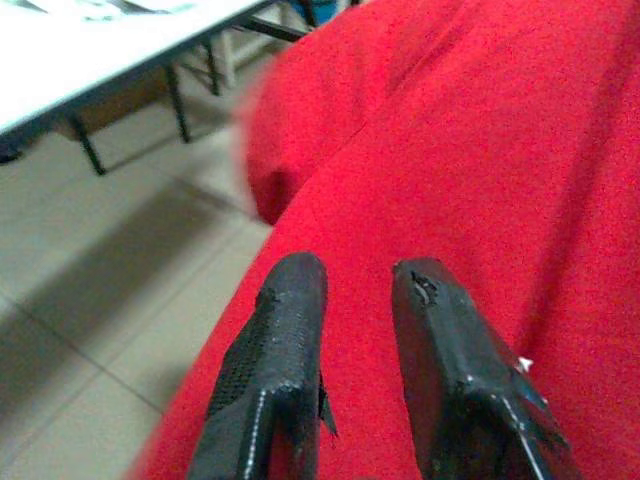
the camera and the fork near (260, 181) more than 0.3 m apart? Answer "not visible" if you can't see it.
not visible
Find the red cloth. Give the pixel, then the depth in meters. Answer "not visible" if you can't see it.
(480, 149), 0.181 m
